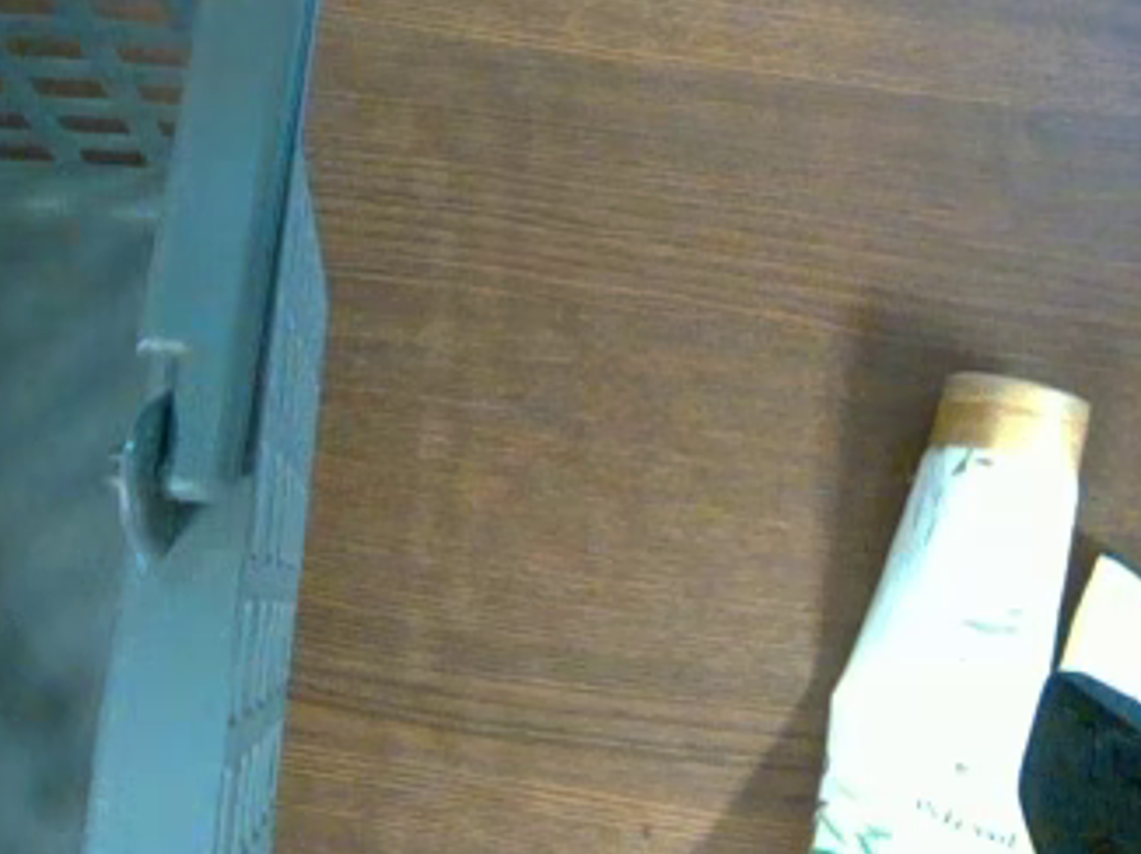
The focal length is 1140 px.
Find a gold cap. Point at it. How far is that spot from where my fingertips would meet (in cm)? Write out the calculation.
Where the fingertips would meet: pixel (465, 748), depth ≈ 9.5 cm
Gold cap: pixel (1006, 414), depth ≈ 38.6 cm
Ahead = object depth − fingertip depth = 38.6 − 9.5 = 29.1 cm
Right of the fingertips ≈ 18.1 cm
Down from the fingertips ≈ -1.0 cm
Straight-line distance = √(ahead² + right² + down²) = √(29.1² + 18.1² + (-1.0)²) = 34.3 cm
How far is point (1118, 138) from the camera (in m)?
0.451
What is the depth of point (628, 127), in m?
0.463
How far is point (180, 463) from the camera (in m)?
0.148
